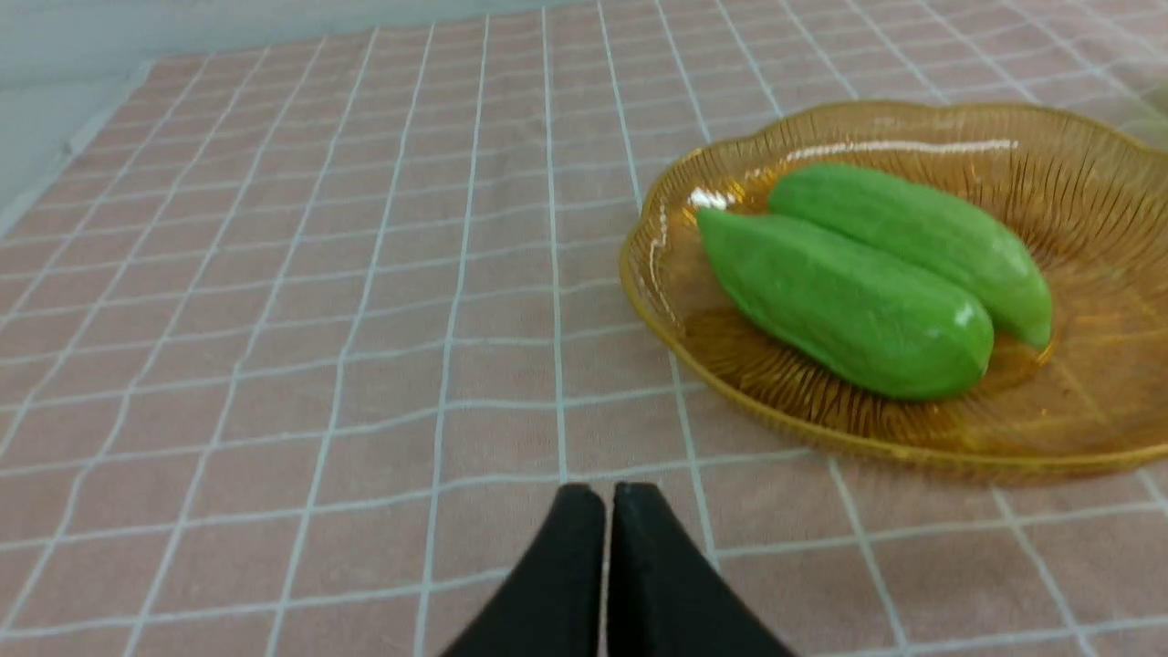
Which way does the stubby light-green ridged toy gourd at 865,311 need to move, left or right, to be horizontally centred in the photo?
left
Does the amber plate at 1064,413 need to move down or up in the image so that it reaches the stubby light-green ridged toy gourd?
up
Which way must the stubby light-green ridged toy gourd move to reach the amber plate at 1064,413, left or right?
right
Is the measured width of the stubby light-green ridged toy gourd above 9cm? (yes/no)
no
